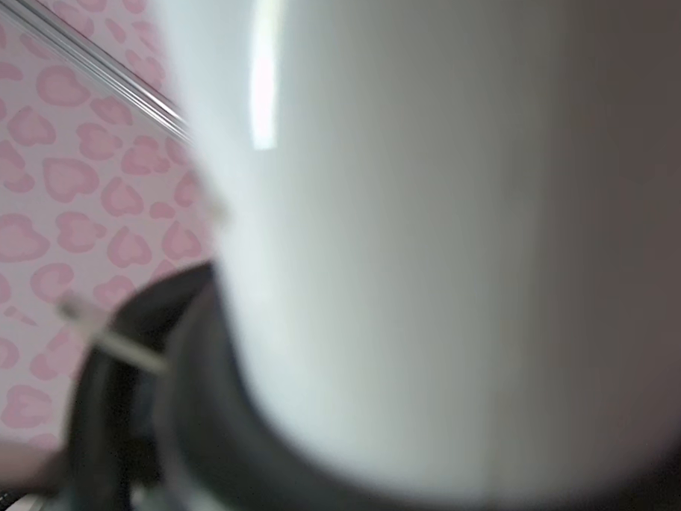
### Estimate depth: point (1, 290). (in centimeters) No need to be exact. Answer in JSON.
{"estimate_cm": 80}

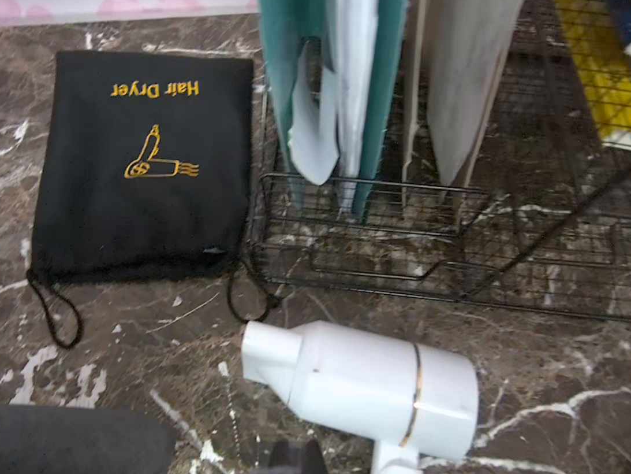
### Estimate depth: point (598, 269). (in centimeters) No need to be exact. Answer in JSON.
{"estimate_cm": 38}

